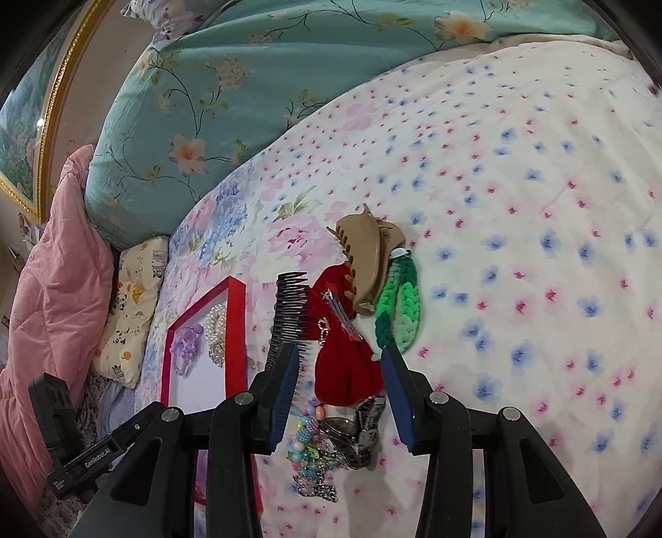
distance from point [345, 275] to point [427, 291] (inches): 2.7
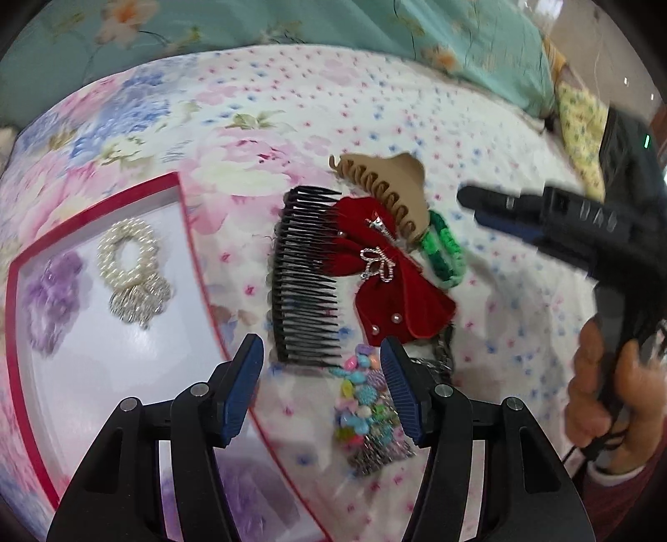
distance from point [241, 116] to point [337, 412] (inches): 12.1
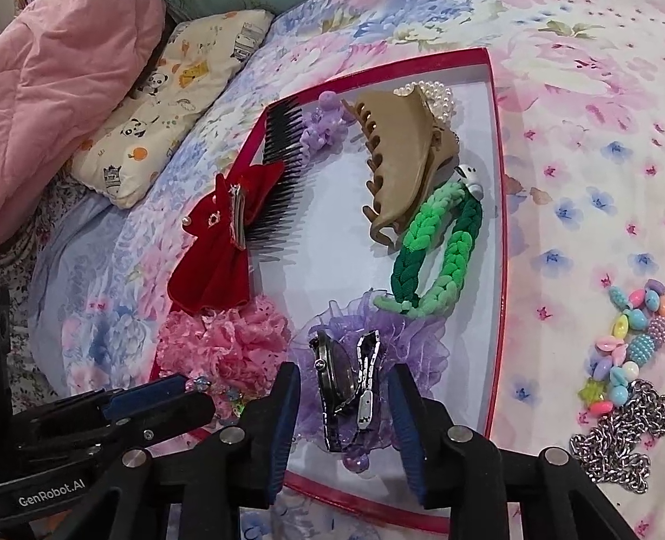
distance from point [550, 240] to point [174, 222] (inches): 13.9
